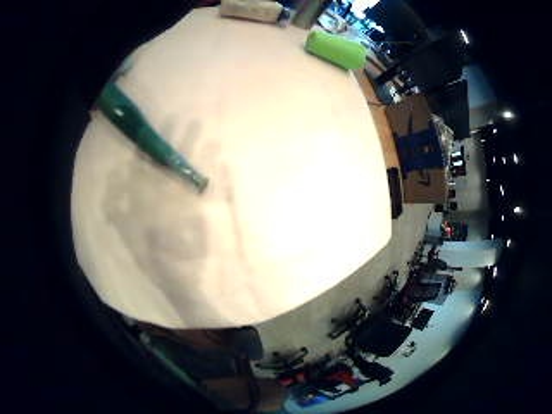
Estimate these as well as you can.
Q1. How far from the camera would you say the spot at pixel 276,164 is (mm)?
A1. That's 147 mm.

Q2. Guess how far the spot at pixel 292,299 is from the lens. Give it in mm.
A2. That's 149 mm.

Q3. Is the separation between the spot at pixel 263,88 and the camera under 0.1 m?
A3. No.

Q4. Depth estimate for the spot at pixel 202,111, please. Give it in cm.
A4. Estimated at 11.6 cm.

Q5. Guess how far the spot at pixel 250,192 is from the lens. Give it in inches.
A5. It's 5.3 in away.

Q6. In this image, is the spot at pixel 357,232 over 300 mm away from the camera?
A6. No.

